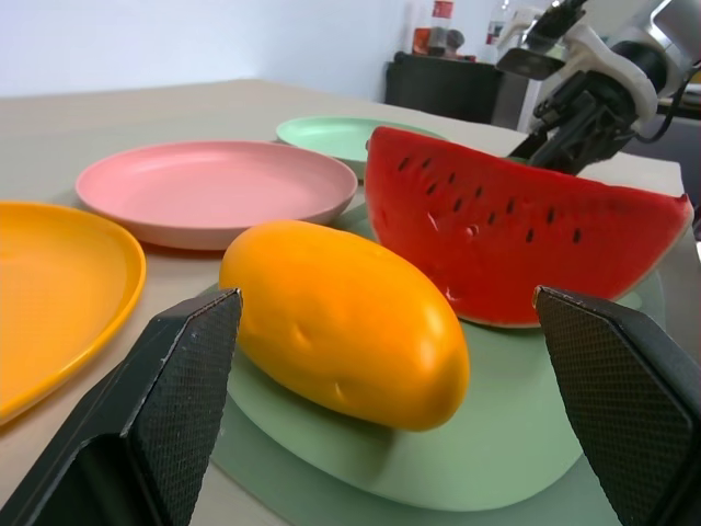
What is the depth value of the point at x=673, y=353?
around 6.5 centimeters
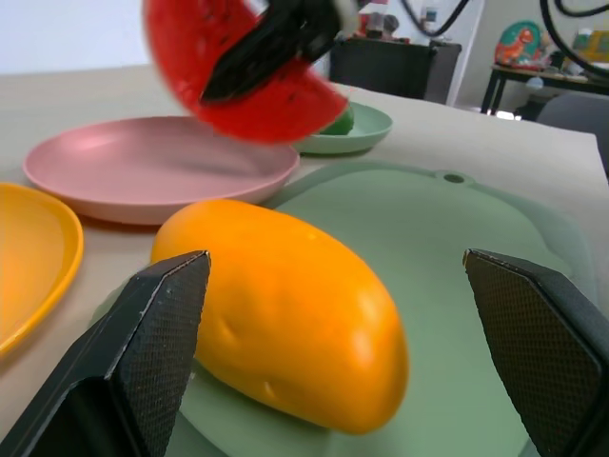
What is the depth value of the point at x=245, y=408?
around 12.5 centimeters
